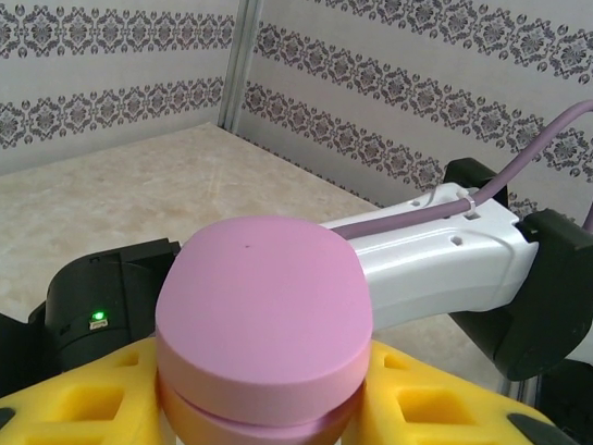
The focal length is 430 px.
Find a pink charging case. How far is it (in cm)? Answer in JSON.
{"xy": [264, 307], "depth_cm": 7.4}
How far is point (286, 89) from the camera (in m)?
0.95
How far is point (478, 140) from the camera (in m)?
0.75
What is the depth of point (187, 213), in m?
0.66
